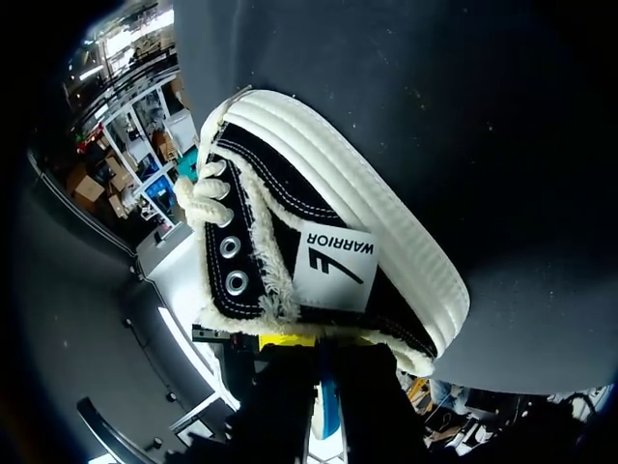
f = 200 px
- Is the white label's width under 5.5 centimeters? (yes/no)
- Yes
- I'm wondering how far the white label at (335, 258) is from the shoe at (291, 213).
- ~3.0 centimeters
